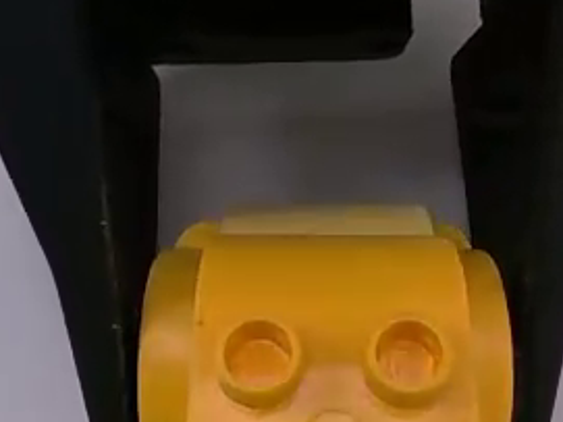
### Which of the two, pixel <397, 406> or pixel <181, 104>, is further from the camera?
pixel <181, 104>

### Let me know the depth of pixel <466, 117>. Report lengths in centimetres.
16.2

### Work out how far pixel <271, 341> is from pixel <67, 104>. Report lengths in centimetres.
3.9

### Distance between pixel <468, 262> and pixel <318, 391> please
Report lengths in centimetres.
3.4

